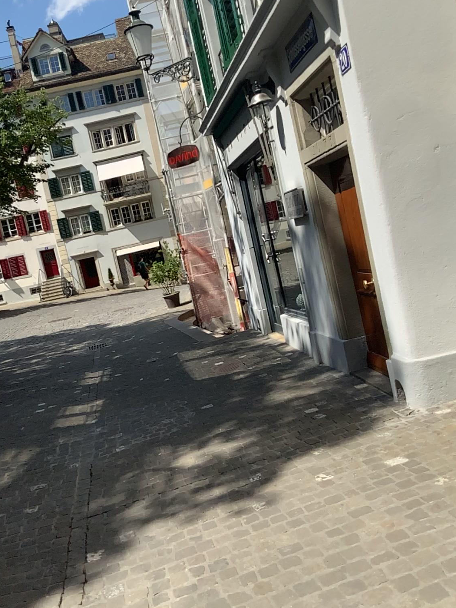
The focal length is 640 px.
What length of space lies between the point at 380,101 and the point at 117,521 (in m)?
3.08

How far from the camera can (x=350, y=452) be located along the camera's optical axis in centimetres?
384

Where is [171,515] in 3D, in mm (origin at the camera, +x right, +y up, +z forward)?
(-313, -1180, 3586)

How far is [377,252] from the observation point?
436cm

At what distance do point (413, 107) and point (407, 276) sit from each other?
3.62 ft

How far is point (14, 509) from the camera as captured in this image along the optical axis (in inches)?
167

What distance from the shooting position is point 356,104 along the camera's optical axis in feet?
13.7

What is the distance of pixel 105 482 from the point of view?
442cm

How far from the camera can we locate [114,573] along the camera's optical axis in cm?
308

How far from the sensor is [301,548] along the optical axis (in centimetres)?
283

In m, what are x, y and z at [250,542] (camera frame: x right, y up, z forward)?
(0.11, -1.12, 3.02)

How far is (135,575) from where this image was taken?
2999 millimetres

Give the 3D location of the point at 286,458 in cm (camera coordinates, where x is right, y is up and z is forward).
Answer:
(36, -96, 401)

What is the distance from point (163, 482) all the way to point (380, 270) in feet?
6.61

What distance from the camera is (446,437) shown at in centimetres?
376

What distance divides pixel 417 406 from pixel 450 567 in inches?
79.6
